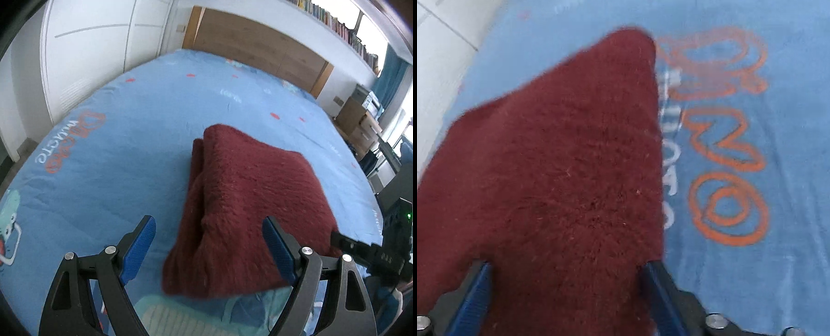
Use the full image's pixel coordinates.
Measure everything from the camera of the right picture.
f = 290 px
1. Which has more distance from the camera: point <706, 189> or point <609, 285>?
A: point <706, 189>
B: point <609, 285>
A
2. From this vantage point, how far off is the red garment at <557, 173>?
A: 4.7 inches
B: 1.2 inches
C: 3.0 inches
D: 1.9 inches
A
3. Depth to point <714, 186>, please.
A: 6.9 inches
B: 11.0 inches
A
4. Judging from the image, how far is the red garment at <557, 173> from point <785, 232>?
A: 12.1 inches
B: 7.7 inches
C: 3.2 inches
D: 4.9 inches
D
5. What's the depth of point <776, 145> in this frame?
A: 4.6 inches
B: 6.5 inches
B
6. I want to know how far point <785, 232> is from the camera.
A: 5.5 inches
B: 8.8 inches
A
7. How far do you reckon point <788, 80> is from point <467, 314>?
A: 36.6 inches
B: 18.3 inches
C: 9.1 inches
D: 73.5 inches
C
